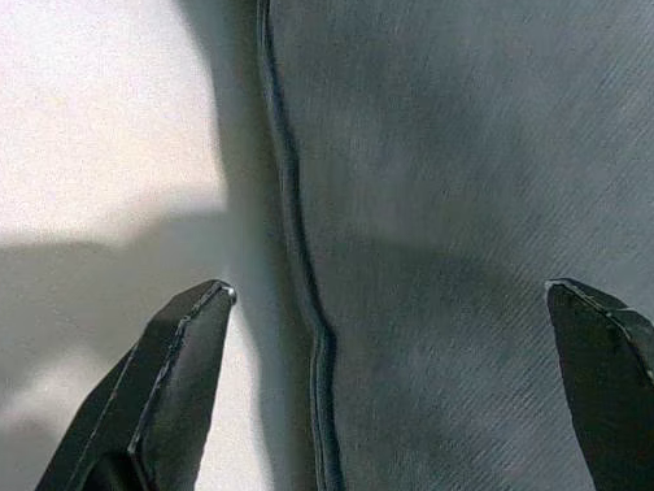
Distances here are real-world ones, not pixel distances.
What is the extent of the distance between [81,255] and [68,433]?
7.5 cm

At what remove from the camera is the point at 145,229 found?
15.2 centimetres

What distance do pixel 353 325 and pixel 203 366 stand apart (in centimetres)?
6.4

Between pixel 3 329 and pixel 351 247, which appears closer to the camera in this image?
pixel 3 329

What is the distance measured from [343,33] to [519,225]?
0.071 meters

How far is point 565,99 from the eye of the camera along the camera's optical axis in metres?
0.114

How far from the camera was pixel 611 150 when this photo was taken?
112 mm

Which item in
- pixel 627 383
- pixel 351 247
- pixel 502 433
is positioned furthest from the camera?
pixel 351 247

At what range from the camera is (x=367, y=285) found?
14.4 cm

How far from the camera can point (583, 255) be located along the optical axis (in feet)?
0.373

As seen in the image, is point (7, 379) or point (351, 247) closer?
point (7, 379)

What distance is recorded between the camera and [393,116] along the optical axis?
0.134 meters

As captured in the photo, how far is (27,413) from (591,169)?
13.7 centimetres

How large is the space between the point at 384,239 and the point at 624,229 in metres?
0.057

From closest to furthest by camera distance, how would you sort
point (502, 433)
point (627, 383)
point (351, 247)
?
point (627, 383) → point (502, 433) → point (351, 247)

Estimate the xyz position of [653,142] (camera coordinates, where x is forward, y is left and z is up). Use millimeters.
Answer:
(111, -71, 22)

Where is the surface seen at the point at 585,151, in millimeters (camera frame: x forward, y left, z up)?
(113, -57, 21)

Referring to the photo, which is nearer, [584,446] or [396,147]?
[584,446]

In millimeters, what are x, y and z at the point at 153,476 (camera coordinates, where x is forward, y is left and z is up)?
(73, 24, -32)

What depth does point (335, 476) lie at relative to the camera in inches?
6.03

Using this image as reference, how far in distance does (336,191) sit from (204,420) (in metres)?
0.077

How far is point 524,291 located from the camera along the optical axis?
0.117m

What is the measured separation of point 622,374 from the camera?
8.0 centimetres
